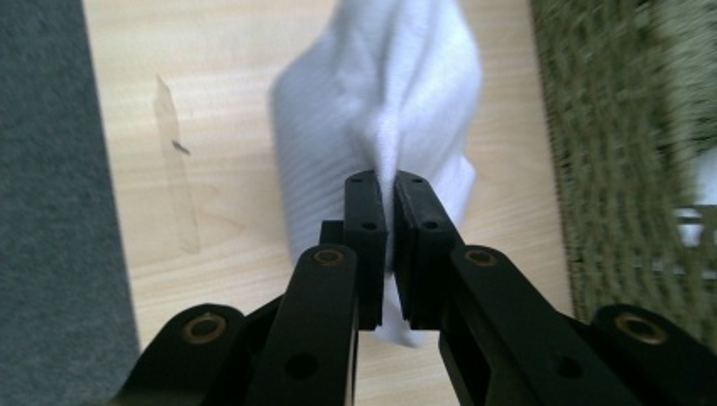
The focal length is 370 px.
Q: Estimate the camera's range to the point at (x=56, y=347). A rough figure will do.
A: 77 cm.
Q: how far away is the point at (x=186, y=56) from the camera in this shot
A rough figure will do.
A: 19 cm.
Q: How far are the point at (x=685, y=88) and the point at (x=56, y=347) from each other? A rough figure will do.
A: 104 cm.
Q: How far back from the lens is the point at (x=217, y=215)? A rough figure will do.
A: 19 cm.
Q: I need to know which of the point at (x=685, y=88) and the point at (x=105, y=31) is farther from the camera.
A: The point at (x=105, y=31).
